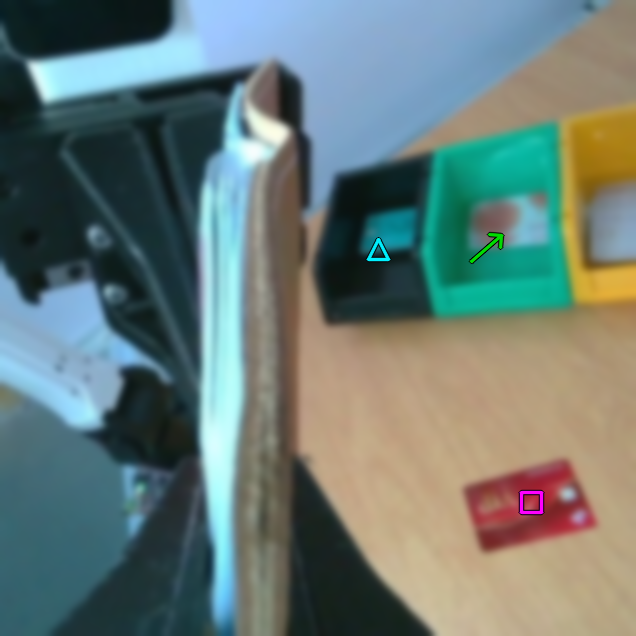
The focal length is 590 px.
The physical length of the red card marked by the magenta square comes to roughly 8 cm.
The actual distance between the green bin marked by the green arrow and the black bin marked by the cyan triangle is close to 13 cm.
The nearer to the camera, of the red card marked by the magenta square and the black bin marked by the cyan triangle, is the red card.
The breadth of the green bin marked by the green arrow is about 12 cm.
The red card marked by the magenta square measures 5 cm across.
